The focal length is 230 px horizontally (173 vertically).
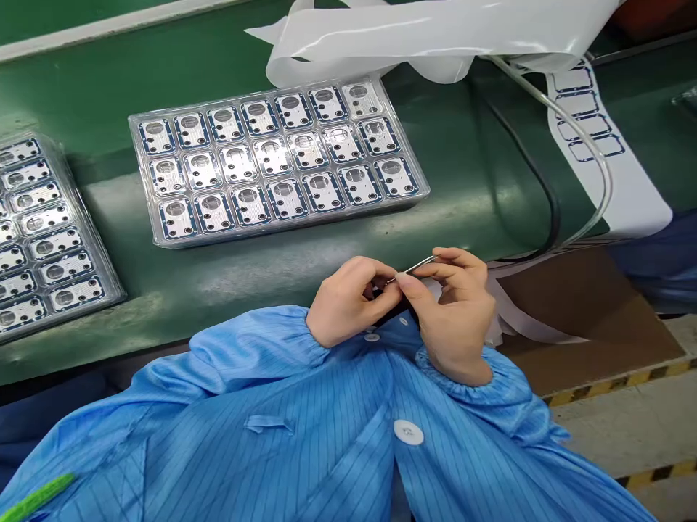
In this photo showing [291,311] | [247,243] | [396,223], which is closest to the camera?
[291,311]

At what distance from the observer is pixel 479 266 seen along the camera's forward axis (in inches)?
9.93

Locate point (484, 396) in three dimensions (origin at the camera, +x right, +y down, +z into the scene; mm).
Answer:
(123, 167, 244)

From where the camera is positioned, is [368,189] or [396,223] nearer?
[368,189]

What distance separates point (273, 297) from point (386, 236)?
174 millimetres

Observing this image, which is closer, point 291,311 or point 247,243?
point 291,311

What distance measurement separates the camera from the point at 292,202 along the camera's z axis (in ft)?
0.87

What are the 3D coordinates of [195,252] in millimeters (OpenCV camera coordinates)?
(-188, -14, 256)

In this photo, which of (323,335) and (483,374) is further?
(483,374)

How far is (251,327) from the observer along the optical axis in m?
0.21

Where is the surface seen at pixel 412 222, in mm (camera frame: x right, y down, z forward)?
(79, -65, 320)

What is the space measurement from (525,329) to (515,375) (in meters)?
0.69

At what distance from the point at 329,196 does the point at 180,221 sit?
180mm

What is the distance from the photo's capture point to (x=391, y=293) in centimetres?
23.8

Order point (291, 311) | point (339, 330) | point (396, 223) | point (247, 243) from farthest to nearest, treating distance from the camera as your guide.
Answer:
point (396, 223) → point (247, 243) → point (291, 311) → point (339, 330)

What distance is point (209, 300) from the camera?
255mm

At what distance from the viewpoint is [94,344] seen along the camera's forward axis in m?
0.23

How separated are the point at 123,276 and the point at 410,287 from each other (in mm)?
331

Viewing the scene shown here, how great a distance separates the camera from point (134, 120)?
0.787 feet

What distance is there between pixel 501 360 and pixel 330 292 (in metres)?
0.22

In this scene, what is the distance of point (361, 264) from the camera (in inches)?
8.68

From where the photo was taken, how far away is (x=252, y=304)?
26.6cm

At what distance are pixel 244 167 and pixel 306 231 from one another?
12.7cm
